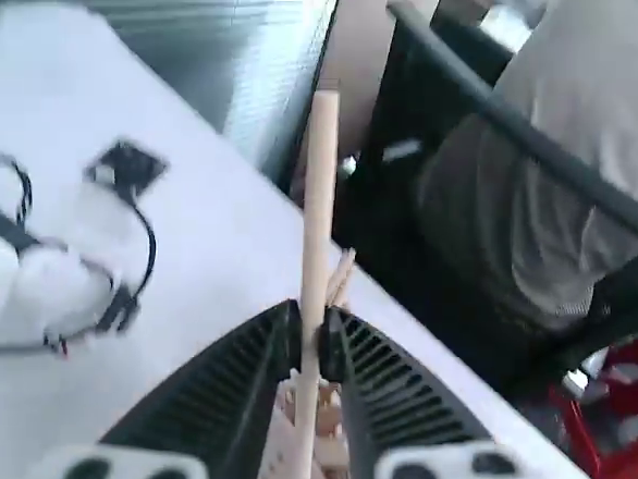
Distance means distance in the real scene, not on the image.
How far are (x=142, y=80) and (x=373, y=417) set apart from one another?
0.605m

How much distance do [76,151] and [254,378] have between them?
1.521 feet

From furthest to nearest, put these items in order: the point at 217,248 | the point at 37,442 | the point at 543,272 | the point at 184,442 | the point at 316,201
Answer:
the point at 543,272
the point at 217,248
the point at 37,442
the point at 316,201
the point at 184,442

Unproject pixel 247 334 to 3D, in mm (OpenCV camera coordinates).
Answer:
(-16, 22, 113)

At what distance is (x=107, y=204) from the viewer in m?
0.465

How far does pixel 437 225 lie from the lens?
79.0 centimetres

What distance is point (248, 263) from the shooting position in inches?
19.20

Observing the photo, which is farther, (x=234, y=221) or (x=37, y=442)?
(x=234, y=221)

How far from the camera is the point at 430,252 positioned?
2.634 ft

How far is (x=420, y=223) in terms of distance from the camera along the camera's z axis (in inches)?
32.03

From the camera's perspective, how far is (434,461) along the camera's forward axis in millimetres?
75

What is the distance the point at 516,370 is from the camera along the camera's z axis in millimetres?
739

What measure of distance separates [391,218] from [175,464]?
0.771 meters

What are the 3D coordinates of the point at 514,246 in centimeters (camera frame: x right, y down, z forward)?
(27.6, 1.0, 68.8)

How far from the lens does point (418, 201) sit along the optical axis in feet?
2.656

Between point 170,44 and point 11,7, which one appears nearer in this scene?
point 11,7

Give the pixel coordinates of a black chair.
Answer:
(449, 60)

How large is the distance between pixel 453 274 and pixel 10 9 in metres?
0.700
